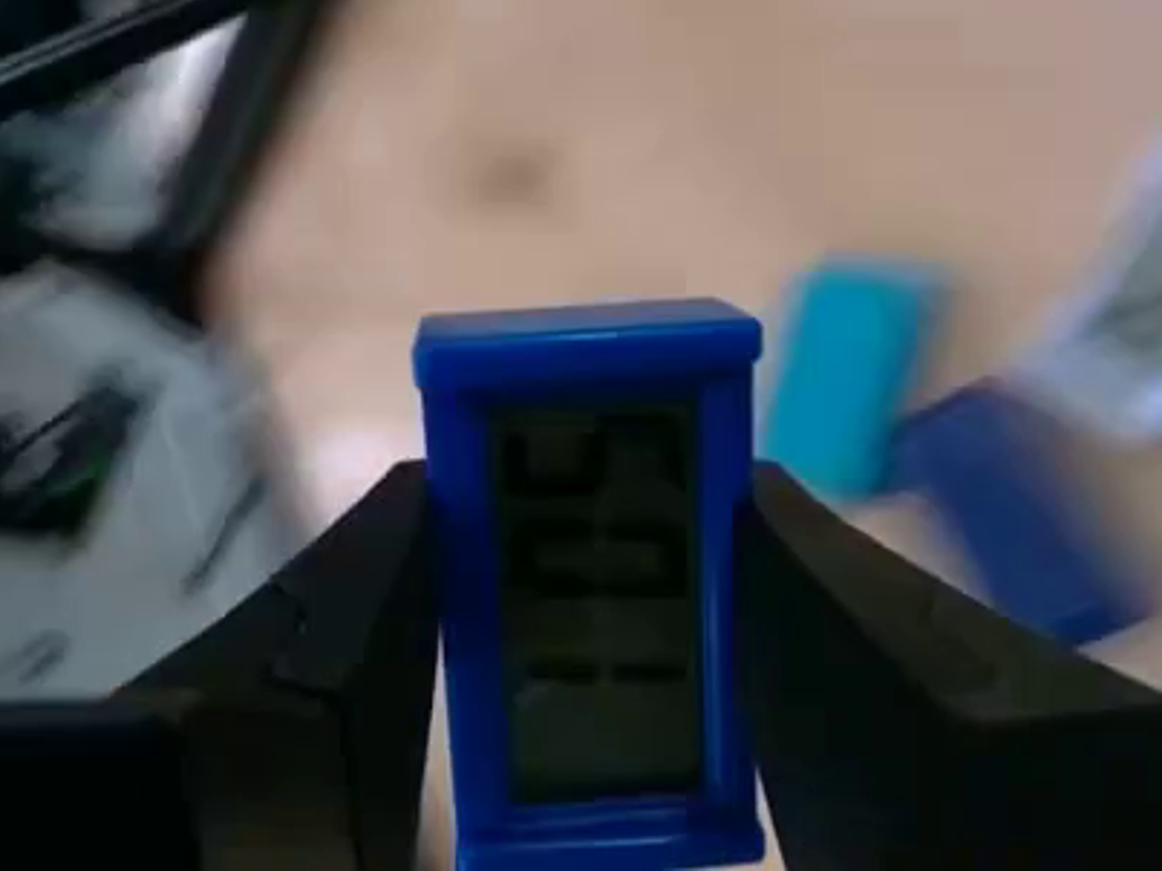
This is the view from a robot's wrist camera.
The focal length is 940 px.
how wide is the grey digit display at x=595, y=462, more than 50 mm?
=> nope
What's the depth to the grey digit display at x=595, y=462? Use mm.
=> 94
